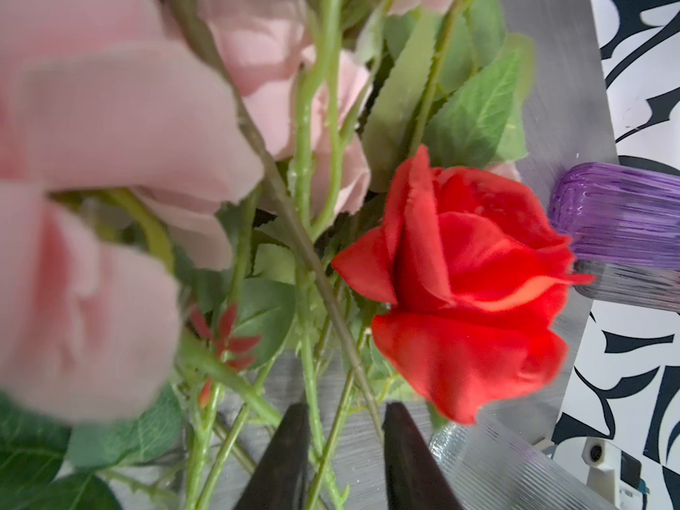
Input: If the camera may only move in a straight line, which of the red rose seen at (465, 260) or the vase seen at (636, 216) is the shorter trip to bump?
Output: the red rose
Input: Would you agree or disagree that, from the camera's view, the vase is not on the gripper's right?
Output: disagree
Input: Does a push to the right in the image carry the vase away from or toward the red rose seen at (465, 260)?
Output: away from
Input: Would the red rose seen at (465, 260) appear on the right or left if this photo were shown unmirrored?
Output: right
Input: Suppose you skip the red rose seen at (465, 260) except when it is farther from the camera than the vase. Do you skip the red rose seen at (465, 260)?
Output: yes
